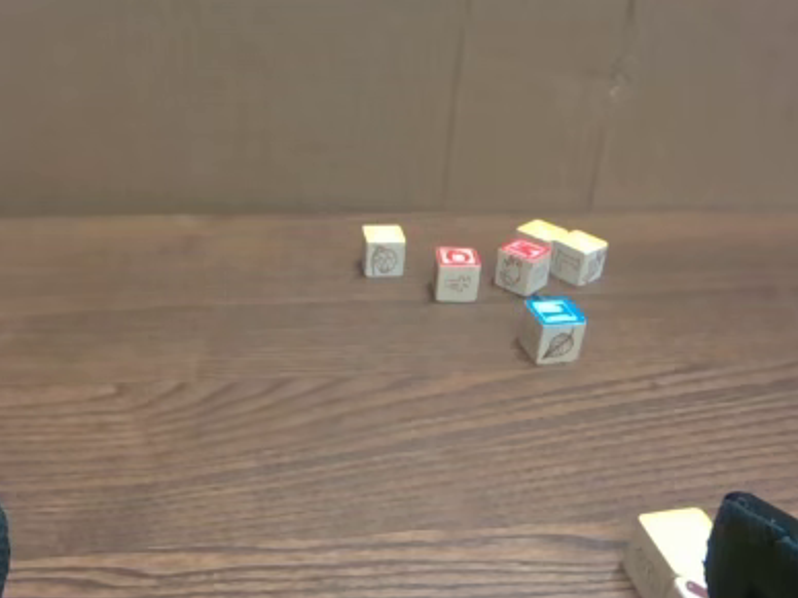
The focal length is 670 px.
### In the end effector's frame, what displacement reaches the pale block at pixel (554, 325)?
right by 4.9 in / down by 4.9 in / forward by 11.3 in

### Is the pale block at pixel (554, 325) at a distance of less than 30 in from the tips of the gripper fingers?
yes

